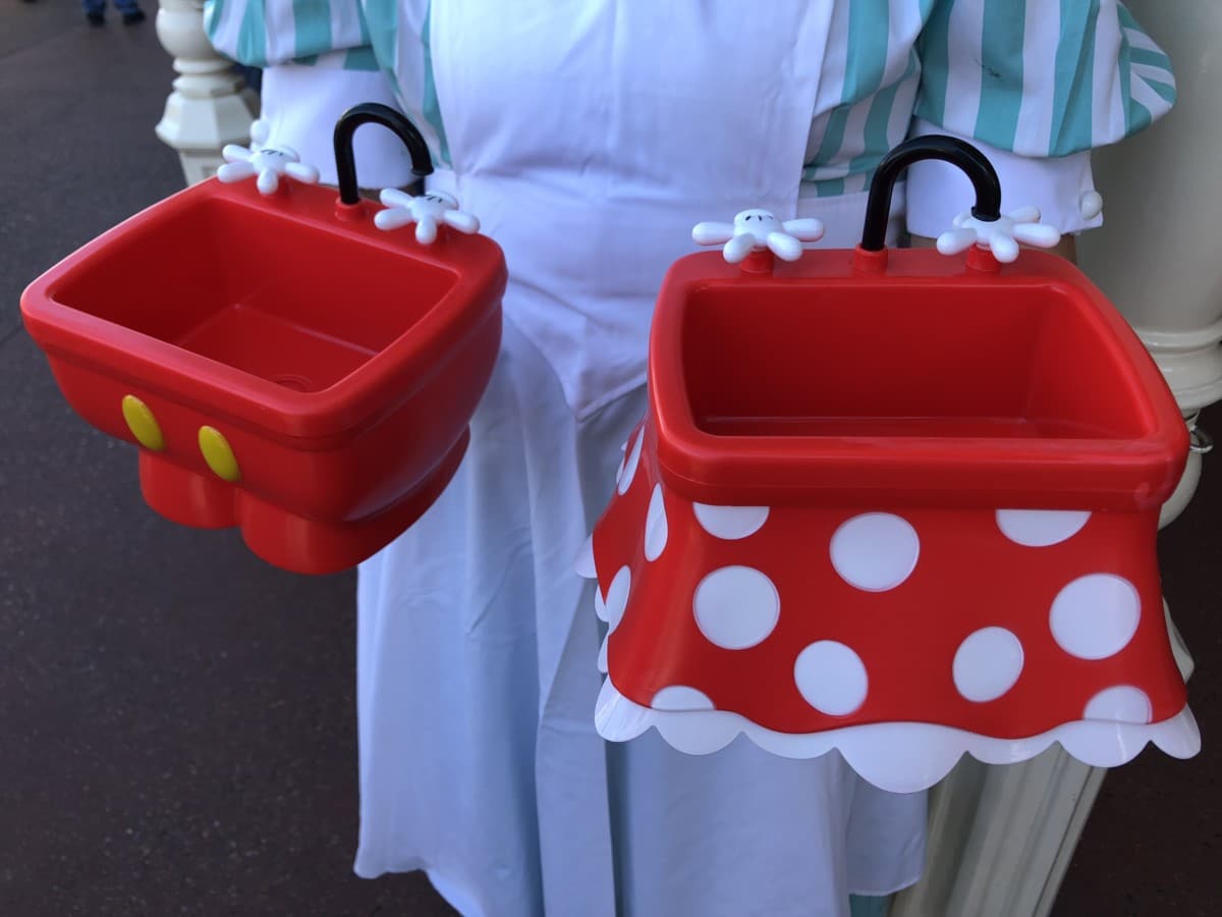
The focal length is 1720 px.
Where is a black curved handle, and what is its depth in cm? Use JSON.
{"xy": [915, 155], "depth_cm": 60.1}
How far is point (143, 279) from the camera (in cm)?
73.5
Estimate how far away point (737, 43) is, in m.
0.683
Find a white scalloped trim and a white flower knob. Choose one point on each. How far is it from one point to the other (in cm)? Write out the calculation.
White scalloped trim: pixel (892, 741), depth ≈ 60.4 cm
White flower knob: pixel (759, 234), depth ≈ 62.8 cm
Gap in the image plane ≈ 18.6 cm
Depth gap = 62.8 − 60.4 = 2.4 cm
Total distance = √(gap in the image plane² + depth gap²) = √(18.6² + 2.4²) = 18.8 cm
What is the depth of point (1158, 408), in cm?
57.0
